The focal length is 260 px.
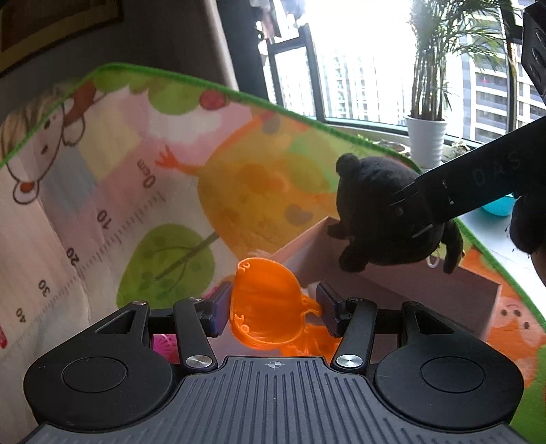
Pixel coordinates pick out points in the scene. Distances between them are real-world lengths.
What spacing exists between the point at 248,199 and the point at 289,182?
6.6 centimetres

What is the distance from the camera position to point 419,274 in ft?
0.669

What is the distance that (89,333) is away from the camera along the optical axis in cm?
6.2

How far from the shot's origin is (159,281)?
32.2 cm

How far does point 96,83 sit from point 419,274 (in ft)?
1.793

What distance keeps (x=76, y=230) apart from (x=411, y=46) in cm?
250.1

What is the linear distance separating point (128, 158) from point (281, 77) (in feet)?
9.889

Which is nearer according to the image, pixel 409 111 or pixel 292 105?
pixel 409 111

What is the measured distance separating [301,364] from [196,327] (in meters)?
0.038

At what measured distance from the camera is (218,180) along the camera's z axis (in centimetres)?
35.9

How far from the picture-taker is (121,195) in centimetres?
33.8

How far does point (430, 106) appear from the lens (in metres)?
1.356

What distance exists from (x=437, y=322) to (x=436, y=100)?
182.8cm

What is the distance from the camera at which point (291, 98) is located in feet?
9.424

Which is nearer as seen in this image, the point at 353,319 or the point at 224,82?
the point at 353,319

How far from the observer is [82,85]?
0.312 metres

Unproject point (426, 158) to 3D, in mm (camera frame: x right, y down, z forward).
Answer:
(1051, -462, 1498)

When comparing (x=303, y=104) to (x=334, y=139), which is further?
(x=303, y=104)

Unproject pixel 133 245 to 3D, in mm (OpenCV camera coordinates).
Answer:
(-215, 31, 347)

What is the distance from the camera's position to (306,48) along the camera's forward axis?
7.278ft

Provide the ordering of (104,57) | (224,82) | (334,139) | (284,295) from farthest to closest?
1. (104,57)
2. (224,82)
3. (334,139)
4. (284,295)

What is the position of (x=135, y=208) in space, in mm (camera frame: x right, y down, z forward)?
(-208, -25, 344)

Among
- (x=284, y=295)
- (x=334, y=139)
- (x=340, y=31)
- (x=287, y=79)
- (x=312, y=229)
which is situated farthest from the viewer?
(x=287, y=79)
